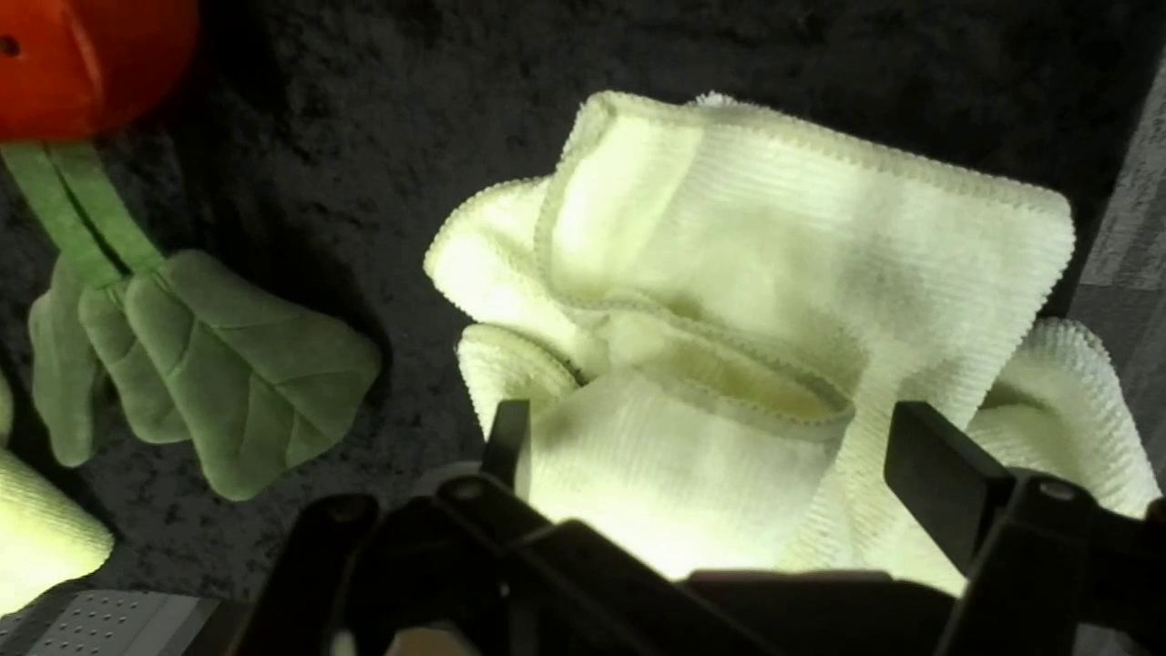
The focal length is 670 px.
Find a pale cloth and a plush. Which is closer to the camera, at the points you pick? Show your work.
Pale cloth: at (782, 210), depth ≈ 16.0 cm
Plush: at (246, 360), depth ≈ 19.5 cm
Depths: 16.0 < 19.5
Answer: pale cloth
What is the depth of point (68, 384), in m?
0.210
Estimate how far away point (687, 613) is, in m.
0.078
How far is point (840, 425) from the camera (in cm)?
15.2
